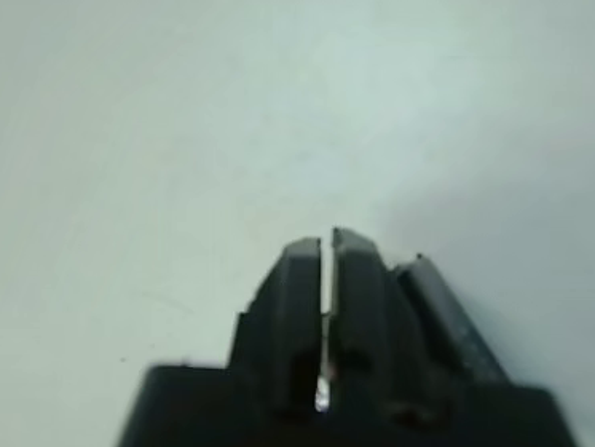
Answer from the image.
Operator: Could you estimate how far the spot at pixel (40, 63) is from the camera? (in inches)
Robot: 8.7in.
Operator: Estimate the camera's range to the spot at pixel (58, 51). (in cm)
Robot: Around 21.5cm.
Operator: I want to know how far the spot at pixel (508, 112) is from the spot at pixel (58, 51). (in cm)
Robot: It's about 18.4cm.
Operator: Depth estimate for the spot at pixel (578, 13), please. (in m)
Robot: It's about 0.119m away.
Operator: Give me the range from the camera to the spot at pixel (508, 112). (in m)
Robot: The spot at pixel (508, 112) sits about 0.127m away.
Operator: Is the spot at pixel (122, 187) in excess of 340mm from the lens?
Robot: No.
